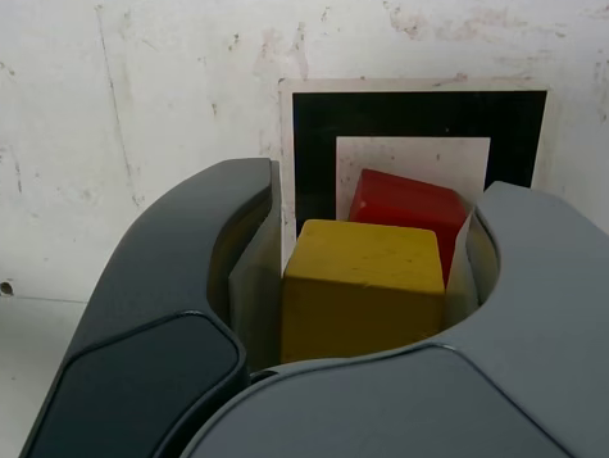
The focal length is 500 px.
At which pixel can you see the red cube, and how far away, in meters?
(412, 203), 0.184 meters

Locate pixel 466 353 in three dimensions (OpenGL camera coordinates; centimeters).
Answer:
(2.1, -1.6, -6.6)

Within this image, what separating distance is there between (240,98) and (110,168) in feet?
0.234

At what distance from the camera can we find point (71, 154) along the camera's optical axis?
0.732 feet

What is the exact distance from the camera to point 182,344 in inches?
2.80

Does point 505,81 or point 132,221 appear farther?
point 132,221

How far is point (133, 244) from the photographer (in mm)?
89

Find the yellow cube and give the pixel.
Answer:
[359, 286]

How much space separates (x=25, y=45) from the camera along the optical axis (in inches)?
8.02

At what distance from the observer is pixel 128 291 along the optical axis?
8.0 cm

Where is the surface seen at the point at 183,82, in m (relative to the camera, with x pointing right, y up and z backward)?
(-0.049, 0.060, -0.202)

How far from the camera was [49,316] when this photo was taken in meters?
0.267

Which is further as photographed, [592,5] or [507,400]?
[592,5]

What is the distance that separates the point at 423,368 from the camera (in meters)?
0.065

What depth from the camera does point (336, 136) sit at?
0.669ft

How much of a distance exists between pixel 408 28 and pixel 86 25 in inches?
5.02

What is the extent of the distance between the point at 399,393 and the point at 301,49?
0.516 ft

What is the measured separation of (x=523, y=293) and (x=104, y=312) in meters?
0.063

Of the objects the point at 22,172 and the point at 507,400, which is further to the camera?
the point at 22,172
